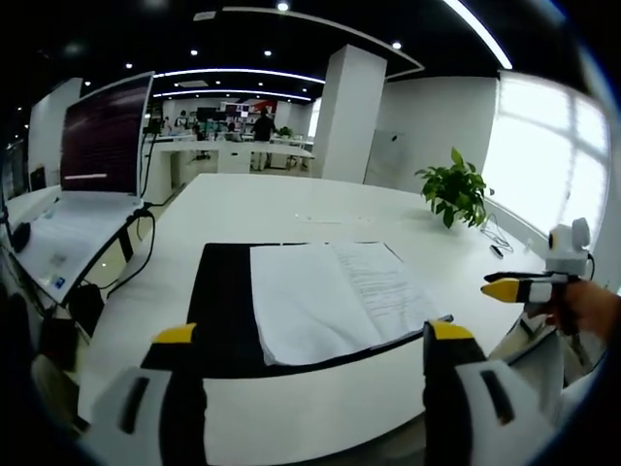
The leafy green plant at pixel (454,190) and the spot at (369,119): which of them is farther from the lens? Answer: the spot at (369,119)
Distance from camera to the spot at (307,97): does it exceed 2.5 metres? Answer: yes
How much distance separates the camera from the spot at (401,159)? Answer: 3.0 metres
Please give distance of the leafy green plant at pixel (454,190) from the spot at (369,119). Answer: 2.4 metres
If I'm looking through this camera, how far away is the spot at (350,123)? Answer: 2.6 metres
